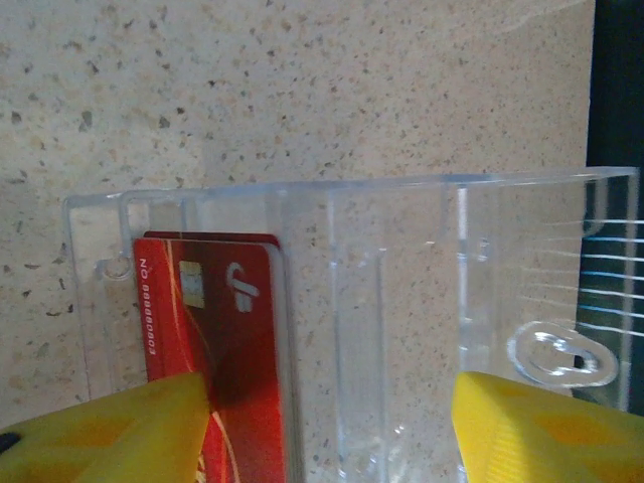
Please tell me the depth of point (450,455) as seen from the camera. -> It's roughly 24.0 centimetres from the lens.
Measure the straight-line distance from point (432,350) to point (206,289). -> Roughly 16.6 centimetres in a straight line.
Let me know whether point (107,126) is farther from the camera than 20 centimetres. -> nope
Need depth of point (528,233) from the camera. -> Its depth is about 30.3 centimetres.
